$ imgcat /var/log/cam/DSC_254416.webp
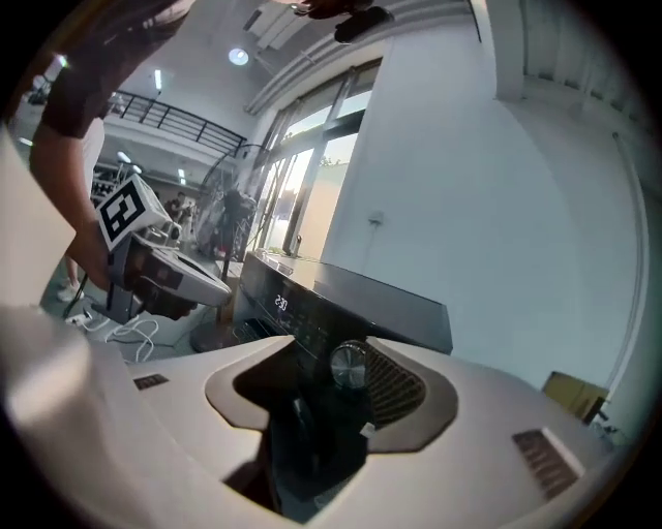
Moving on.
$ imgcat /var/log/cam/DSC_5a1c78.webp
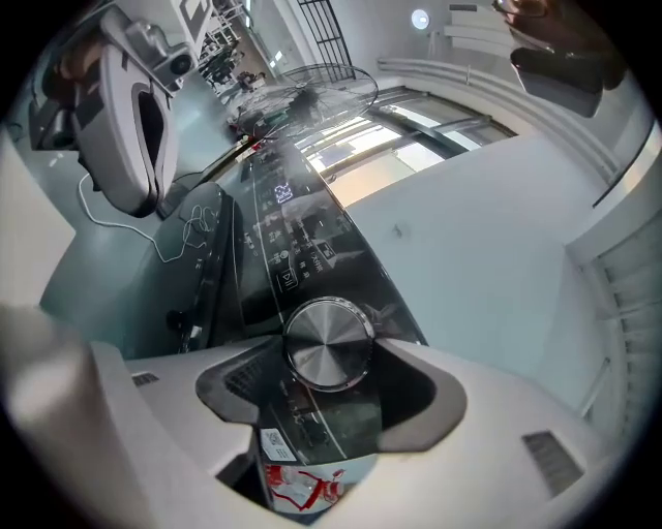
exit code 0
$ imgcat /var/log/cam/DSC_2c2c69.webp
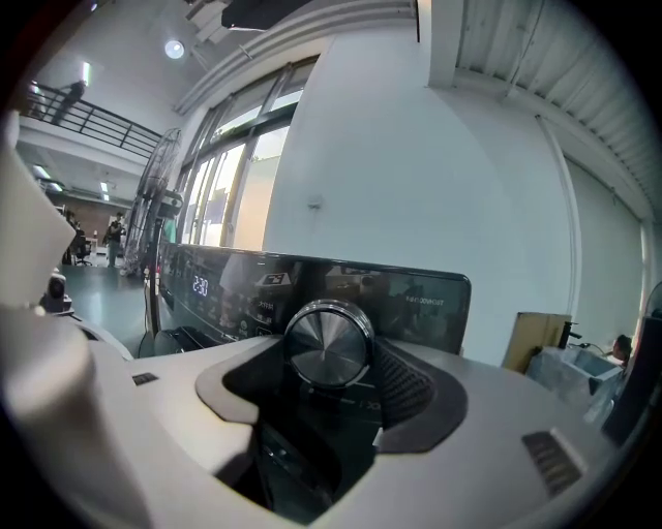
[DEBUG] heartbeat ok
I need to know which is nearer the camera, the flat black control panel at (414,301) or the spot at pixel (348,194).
The flat black control panel at (414,301) is closer.
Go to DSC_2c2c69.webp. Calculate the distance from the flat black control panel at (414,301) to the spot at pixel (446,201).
~97.5 cm
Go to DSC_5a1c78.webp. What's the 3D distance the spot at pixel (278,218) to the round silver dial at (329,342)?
roughly 11.5 cm
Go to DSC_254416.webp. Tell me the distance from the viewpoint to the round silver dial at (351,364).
18.8 cm or so.
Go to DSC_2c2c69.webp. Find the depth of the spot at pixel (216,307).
Estimated at 13.0 cm.
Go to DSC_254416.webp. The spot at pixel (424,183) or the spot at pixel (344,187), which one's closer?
The spot at pixel (424,183) is in front.
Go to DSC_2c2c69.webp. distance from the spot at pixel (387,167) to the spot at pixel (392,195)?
Best guess: 19.8 cm.
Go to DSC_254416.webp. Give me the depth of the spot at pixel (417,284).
Somewhere near 85.1 cm.
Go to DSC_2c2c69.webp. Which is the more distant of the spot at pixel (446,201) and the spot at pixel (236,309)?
The spot at pixel (446,201).
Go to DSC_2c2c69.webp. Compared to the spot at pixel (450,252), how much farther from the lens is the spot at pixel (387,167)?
Depth difference is 11.8 cm.
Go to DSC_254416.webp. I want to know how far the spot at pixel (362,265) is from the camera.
It's about 107.5 cm away.
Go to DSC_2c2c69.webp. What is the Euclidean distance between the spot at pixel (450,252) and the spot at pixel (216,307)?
Straight line: 99.3 cm.
